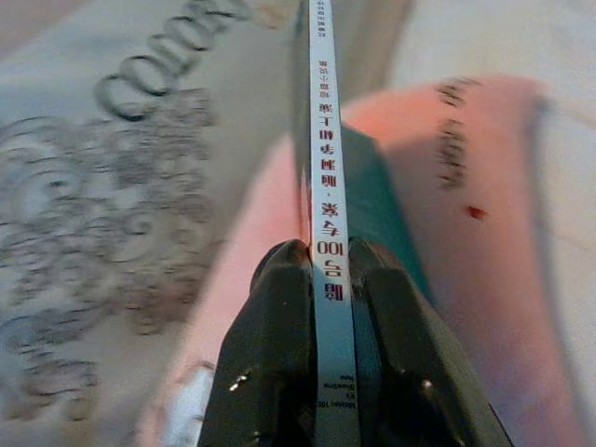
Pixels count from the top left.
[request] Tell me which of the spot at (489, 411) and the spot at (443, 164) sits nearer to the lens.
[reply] spot at (489, 411)
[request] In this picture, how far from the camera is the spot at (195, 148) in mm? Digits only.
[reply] 442
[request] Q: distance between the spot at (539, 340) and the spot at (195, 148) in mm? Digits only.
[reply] 374
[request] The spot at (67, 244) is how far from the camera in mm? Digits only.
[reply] 344
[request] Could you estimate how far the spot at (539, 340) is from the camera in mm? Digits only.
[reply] 216
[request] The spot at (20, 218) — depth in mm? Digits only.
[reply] 334
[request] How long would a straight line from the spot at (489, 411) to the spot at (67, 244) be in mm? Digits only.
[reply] 371
